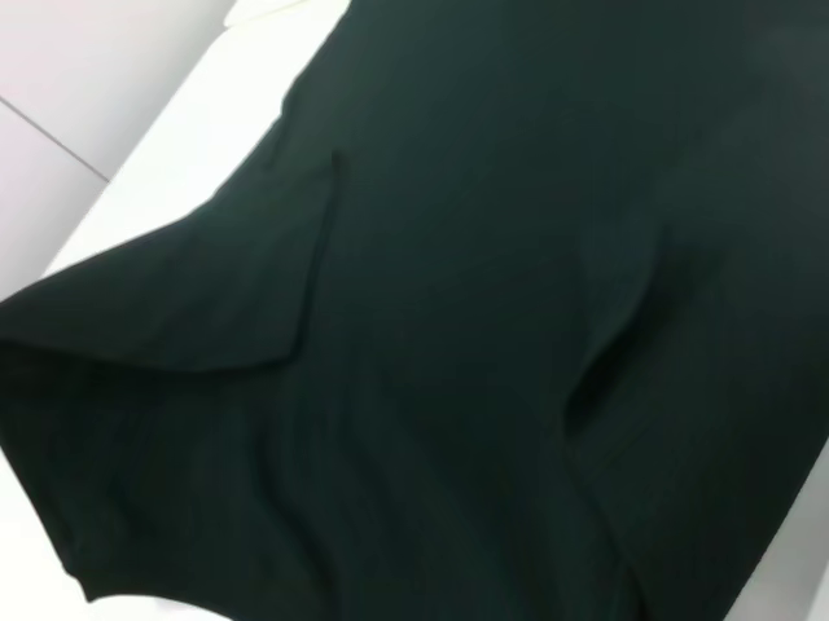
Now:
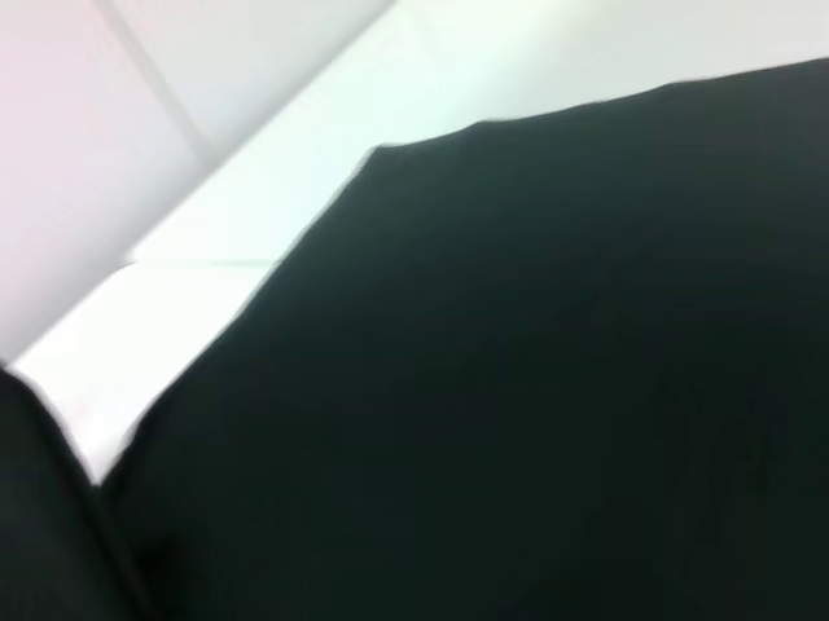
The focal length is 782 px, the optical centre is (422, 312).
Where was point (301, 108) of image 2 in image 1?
out of view
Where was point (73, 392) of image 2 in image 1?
[215, 121]
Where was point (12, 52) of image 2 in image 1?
out of view
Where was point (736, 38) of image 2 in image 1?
out of view
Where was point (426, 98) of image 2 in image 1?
out of view
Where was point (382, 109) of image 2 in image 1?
out of view
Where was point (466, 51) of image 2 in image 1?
out of view
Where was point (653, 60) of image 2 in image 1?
out of view
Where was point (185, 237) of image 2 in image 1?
out of view
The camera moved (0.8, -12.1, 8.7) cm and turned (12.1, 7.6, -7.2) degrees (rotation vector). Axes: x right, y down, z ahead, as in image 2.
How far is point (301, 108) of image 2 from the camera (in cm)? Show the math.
Same point in image 1: out of view, so can't triangulate
Depth ≈ 99.5 cm
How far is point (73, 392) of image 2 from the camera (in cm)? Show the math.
Same point in image 1: (215, 121)
Lens distortion: small
Without the rotation = (215, 121) rotated by (-12.1, -7.6, 7.2) degrees = (124, 254)
Disparity in y = 254 - 392 = -138 px
Pixels from centre = 254 - 312 = -58 px
Depth = (focal length · move down - pixels from centre · move ahead) / disparity = (782 · (-12.1) - (-58) · 8.7) / (-138) = (-9462.2 - (-504.6)) / (-138) = -8957.6 / (-138) = 64.9 cm
